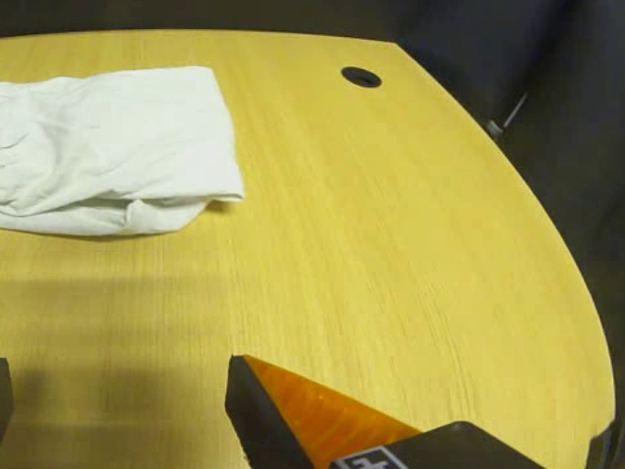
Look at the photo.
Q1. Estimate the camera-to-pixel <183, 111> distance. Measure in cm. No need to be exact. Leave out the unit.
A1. 35

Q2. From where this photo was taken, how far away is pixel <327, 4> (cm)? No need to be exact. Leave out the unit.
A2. 53

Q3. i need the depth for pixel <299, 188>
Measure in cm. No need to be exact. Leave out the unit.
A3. 38

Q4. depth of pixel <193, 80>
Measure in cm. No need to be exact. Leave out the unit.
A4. 39

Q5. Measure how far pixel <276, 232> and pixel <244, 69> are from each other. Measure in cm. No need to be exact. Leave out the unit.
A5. 27

